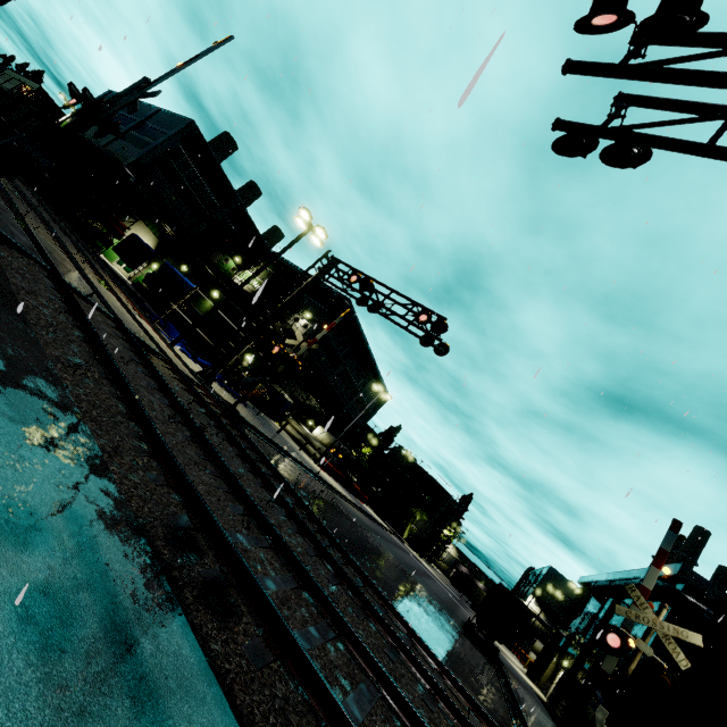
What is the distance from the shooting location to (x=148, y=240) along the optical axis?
3784cm

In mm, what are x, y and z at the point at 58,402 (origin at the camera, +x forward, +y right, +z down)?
(4742, -3979, 511)

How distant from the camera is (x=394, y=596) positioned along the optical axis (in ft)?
42.7

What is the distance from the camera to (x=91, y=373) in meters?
6.28

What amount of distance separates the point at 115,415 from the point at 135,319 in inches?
424

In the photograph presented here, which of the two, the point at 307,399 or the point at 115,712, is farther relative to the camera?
the point at 307,399

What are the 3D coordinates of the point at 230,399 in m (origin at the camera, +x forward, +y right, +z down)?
(19.97, -7.33, 1.97)

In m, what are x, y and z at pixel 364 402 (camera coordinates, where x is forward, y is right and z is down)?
(55.22, 0.09, 5.95)

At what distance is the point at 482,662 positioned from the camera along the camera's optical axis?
17.6 m

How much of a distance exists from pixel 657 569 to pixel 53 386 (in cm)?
1511

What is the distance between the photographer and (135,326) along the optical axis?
13.7 metres

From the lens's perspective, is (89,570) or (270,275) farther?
(270,275)

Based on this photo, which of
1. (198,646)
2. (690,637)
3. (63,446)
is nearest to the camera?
(198,646)

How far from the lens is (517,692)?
16734mm

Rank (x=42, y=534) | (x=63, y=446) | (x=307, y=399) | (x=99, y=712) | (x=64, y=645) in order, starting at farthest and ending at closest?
(x=307, y=399), (x=63, y=446), (x=42, y=534), (x=64, y=645), (x=99, y=712)

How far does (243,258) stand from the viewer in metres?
46.7

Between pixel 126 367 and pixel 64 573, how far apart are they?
22.1ft

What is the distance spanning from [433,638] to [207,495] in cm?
1086

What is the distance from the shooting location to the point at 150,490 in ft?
15.3

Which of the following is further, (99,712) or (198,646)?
(198,646)

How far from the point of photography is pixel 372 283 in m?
16.3

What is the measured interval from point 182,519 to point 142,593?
142 cm

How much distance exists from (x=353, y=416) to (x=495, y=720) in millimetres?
45490
